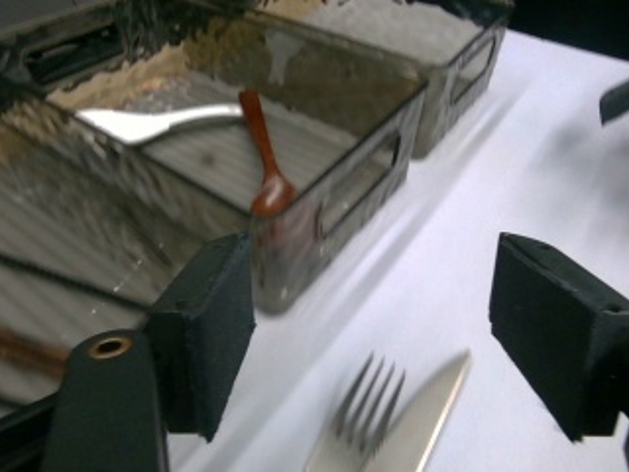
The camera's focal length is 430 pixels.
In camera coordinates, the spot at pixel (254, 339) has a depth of 22.3cm.
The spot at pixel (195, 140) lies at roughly 33.7cm from the camera.
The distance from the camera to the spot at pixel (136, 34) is 36.4cm.
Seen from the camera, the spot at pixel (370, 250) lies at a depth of 26.3cm.
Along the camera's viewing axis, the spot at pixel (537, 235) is 27.2cm out.
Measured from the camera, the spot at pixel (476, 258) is 25.9cm away.
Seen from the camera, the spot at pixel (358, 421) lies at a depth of 19.4cm.
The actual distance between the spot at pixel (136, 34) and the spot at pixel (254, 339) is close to 28.9cm.
